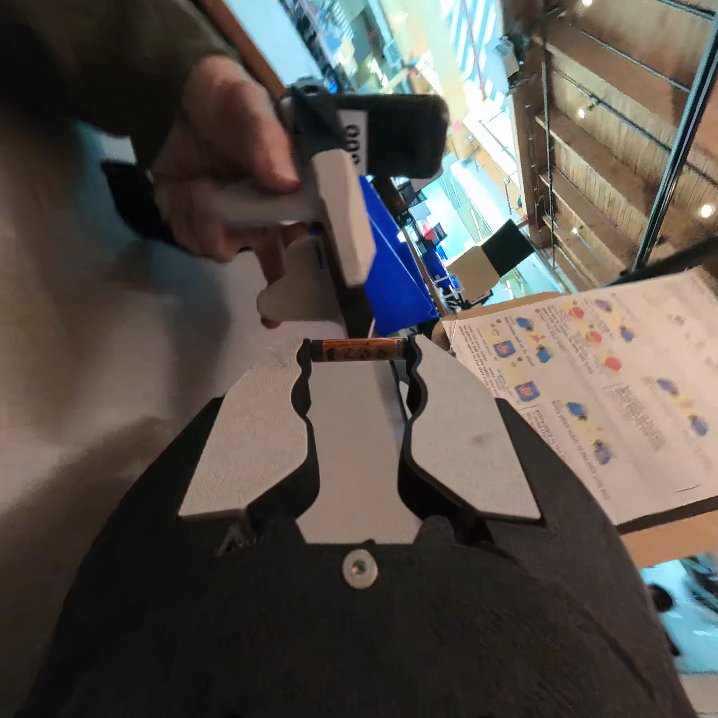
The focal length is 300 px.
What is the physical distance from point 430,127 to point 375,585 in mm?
231

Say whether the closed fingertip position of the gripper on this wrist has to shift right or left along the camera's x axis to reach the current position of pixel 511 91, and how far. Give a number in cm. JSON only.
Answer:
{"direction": "right", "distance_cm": 212.5}

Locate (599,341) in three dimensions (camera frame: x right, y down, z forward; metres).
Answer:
(0.331, -0.024, 0.414)

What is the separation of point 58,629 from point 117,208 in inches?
8.20

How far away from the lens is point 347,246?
106 mm

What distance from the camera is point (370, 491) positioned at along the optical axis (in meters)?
0.29

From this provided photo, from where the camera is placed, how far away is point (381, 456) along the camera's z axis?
33.8 cm

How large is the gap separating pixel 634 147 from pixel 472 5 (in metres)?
3.19

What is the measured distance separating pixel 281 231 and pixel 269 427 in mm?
145

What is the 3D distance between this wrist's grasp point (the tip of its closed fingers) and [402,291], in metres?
0.32

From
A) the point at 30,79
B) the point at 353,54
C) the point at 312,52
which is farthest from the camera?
the point at 353,54

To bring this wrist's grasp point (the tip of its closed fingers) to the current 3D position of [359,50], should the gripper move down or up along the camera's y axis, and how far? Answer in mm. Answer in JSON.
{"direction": "up", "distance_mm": 4842}

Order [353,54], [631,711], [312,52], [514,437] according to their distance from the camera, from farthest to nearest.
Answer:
[353,54] → [312,52] → [514,437] → [631,711]

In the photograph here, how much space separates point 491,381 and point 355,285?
0.34m

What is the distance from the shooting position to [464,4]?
4473mm

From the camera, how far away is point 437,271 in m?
2.42

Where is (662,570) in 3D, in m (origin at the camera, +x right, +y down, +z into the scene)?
(4.902, 3.416, 4.866)

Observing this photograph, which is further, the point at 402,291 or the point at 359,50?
the point at 359,50

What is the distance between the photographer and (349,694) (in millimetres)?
38

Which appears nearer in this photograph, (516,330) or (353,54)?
(516,330)

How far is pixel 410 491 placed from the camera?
0.244ft

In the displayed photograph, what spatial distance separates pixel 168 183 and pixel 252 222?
9.0 centimetres

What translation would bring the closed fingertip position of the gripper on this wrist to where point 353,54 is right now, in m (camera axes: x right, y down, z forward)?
(-0.079, -4.778, 4.589)

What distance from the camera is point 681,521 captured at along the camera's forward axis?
31.5 centimetres

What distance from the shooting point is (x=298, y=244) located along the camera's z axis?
182 millimetres

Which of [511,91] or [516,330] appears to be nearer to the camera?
[516,330]

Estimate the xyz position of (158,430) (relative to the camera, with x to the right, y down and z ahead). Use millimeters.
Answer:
(-98, 35, 147)
